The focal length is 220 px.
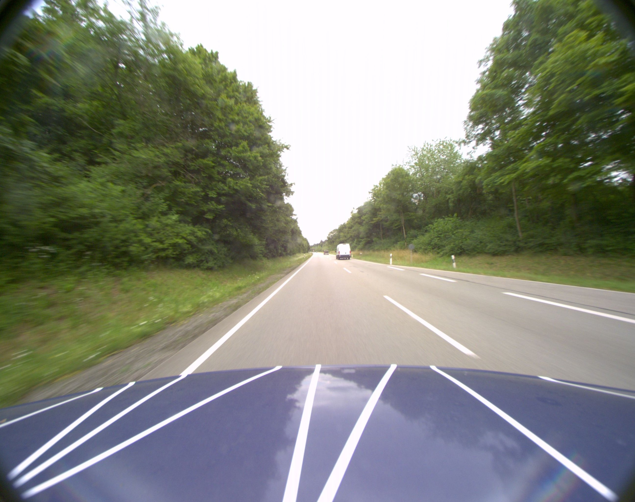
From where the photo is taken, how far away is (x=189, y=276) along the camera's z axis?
38.3ft

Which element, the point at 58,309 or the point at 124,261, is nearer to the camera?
the point at 58,309

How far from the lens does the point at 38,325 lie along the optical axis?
4772 mm

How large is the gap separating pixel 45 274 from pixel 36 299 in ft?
4.64

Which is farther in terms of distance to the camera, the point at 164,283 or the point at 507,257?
the point at 507,257

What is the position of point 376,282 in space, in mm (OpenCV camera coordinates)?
(2870, 1434, 11044)

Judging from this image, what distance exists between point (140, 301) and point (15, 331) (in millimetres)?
2940

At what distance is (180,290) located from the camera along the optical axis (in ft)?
30.4

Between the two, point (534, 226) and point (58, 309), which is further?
point (534, 226)

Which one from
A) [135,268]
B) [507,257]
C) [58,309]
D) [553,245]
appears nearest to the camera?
[58,309]

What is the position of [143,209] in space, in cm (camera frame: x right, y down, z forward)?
(-756, -189, 963)

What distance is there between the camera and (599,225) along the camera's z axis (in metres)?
14.1

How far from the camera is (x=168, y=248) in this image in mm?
10437

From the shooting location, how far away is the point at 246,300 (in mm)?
8069

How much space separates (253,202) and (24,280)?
12761 mm

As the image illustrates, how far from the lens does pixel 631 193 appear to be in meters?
12.6

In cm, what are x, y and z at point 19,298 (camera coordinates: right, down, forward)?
(-710, 106, 529)

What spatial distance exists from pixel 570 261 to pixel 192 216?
72.7ft

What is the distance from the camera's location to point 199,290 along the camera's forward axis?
34.1 feet

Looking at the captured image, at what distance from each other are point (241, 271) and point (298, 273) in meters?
4.49

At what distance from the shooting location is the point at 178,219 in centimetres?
1158

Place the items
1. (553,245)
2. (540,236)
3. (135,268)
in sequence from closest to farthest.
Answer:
(135,268) → (553,245) → (540,236)

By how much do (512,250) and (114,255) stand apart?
22563mm
